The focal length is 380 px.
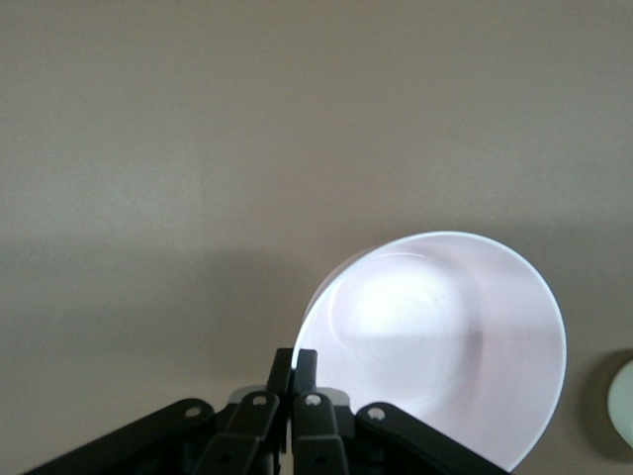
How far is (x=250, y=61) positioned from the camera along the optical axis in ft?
1.145

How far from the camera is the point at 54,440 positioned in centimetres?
35.7

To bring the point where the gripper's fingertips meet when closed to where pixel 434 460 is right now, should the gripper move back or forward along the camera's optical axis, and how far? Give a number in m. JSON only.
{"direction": "back", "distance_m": 0.071}

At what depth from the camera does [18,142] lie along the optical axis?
0.344m

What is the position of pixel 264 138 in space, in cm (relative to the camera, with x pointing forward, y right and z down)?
(35.3, -5.1, -9.5)

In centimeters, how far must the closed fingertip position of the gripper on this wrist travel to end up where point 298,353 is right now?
2.1

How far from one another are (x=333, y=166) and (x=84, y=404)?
1.060 feet

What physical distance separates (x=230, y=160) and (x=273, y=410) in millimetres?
276

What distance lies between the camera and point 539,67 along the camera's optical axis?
1.181 ft

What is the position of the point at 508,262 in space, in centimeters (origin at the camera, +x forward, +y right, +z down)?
(16.7, 8.3, 0.9)

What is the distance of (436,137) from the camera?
359mm

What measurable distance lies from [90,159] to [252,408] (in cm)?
32.4

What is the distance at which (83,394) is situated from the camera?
357 millimetres

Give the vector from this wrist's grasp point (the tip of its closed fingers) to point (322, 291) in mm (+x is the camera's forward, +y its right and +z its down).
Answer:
(7, 12, -40)

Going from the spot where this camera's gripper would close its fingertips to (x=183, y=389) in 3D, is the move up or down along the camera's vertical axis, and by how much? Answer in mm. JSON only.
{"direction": "down", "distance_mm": 77}

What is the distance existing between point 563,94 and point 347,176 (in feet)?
0.724

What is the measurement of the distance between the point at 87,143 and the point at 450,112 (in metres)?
0.336

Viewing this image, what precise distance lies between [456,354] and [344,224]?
18.0 cm

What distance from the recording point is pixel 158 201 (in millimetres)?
352

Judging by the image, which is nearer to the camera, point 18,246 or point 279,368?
point 279,368

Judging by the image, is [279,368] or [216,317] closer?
[279,368]

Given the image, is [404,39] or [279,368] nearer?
[279,368]

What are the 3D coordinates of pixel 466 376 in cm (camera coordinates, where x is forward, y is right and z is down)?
(20.1, 7.7, 7.1)

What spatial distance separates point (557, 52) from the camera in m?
0.360

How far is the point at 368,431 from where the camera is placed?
0.106 m
